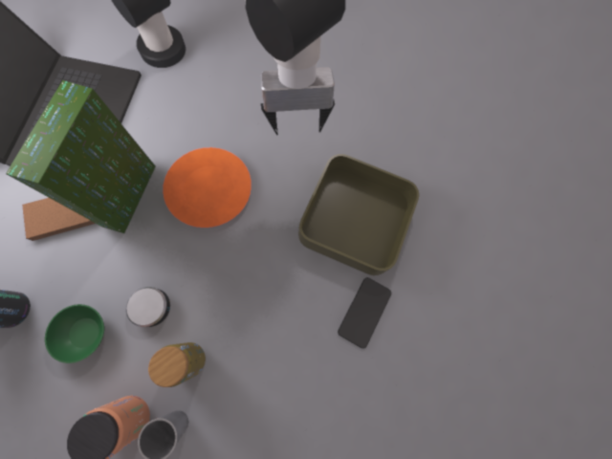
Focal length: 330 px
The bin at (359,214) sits 83.8 cm from the camera.
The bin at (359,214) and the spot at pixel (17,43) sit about 93.6 cm from each other.
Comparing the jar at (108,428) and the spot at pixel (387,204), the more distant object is the spot at pixel (387,204).
